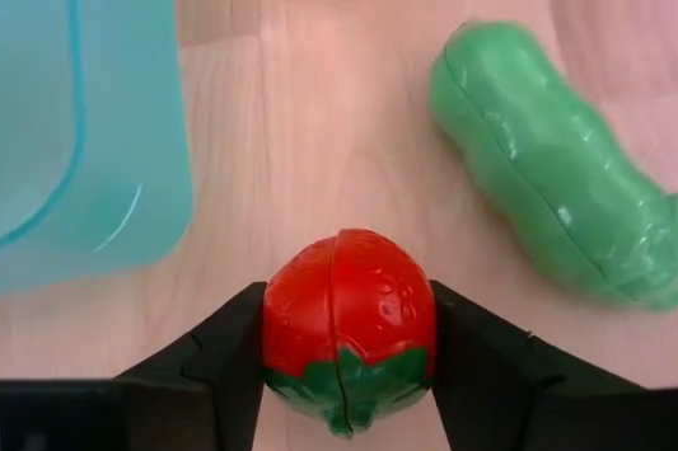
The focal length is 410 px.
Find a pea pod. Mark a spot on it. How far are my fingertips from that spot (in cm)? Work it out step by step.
Where the fingertips would meet: pixel (335, 305), depth ≈ 11.0 cm
Pea pod: pixel (601, 224), depth ≈ 8.5 cm
Forward = object depth − fingertip depth = 8.5 − 11.0 = -2.5 cm
Right of the fingertips ≈ 5.3 cm
Down from the fingertips ≈ -2.1 cm
Straight-line distance = √(forward² + right² + down²) = √((-2.5)² + 5.3² + (-2.1)²) = 6.2 cm
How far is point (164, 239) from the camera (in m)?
0.130
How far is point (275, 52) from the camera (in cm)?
13.9
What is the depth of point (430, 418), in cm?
11.0
